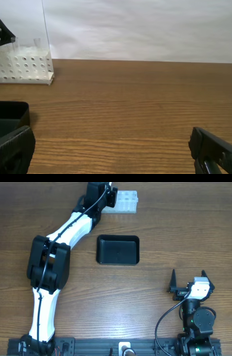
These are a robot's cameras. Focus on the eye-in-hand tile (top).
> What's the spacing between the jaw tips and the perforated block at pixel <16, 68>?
43.7 cm
